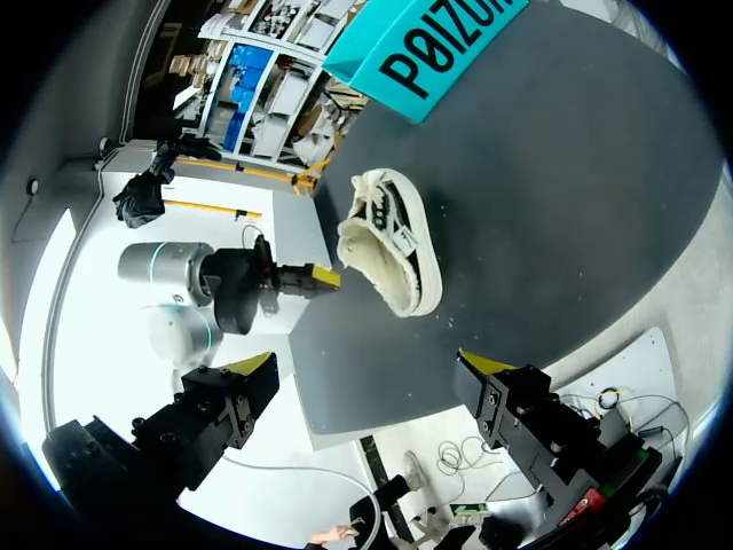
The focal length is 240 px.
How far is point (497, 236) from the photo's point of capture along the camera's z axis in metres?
0.260

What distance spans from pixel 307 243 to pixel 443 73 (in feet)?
1.600

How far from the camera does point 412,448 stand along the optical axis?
1.230m

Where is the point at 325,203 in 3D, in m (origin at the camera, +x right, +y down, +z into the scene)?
(-0.119, -0.193, 0.654)

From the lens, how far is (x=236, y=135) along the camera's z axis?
5.885 ft

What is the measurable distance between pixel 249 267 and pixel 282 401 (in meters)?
1.454

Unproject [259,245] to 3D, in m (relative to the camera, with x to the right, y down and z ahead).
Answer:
(-0.137, -0.033, 0.283)

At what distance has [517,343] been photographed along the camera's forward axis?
0.744 feet

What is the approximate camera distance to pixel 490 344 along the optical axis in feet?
0.833

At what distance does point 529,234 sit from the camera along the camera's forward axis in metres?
0.226

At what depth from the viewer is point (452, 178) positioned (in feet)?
1.044

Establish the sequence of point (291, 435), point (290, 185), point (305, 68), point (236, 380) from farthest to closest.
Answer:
point (290, 185), point (305, 68), point (291, 435), point (236, 380)

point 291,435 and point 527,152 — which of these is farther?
point 291,435

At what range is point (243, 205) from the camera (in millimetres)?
2145

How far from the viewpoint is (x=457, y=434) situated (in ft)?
3.317

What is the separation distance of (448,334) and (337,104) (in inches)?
71.30

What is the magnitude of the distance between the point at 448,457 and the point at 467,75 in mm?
1594

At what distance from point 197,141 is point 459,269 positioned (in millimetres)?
2305

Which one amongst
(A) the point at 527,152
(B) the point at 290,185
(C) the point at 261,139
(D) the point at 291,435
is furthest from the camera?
(B) the point at 290,185

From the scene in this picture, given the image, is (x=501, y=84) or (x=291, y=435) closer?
(x=501, y=84)

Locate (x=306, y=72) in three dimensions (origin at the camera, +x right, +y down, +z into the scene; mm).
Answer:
(-547, -1766, 1547)

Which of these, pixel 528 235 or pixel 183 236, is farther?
pixel 183 236

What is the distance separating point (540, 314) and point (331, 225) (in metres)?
0.519
